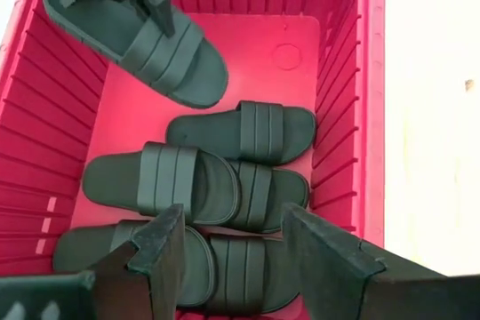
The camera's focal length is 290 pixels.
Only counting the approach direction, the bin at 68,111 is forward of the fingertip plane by 35.1 centimeters.
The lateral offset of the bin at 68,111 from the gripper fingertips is 23.0 centimeters left.
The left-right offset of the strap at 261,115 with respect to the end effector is 7.0 centimeters right.
